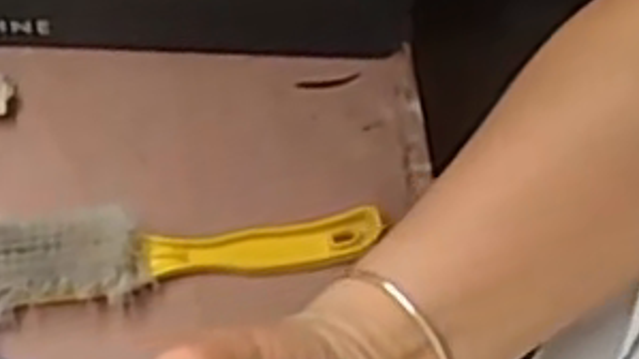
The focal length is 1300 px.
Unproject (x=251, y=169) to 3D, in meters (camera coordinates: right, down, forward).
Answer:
(-0.039, -0.006, 0.745)

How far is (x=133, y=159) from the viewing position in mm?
740

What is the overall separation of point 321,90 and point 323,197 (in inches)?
3.05

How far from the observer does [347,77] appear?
0.792 metres

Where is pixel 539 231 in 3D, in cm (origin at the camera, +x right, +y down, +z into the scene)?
(7.3, 1.7, 43.7)

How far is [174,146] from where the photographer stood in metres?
0.749

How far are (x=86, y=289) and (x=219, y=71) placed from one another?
17.0 centimetres

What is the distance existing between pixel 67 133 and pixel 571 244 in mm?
385

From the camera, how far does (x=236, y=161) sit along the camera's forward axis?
2.452 feet

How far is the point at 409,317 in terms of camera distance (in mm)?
437

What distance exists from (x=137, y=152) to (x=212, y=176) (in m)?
0.045

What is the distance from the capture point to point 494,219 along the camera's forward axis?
44.2cm

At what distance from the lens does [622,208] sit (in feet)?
1.426

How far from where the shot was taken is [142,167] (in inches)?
29.05

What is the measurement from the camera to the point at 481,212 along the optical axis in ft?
1.455

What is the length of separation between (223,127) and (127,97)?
6.0 centimetres

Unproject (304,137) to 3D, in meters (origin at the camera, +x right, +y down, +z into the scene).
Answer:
(-0.009, -0.024, 0.763)

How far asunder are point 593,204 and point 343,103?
1.165 feet
